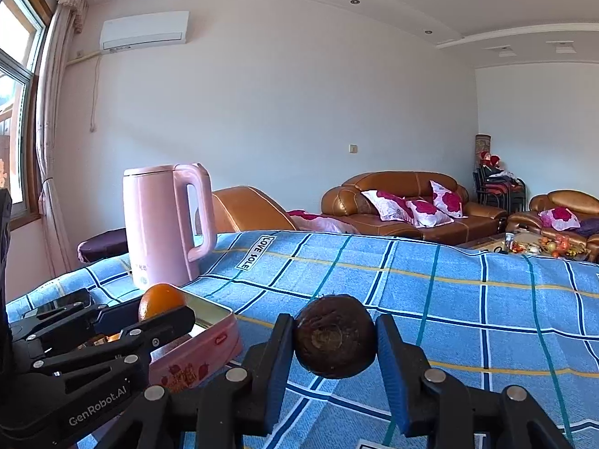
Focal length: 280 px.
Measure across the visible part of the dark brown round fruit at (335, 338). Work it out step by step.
True size ≈ 3.7 cm
Endpoints: (335, 294), (335, 379)
Apparent size = 379 - 294 = 85 px
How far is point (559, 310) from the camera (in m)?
0.283
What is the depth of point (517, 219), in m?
2.778
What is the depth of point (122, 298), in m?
0.375
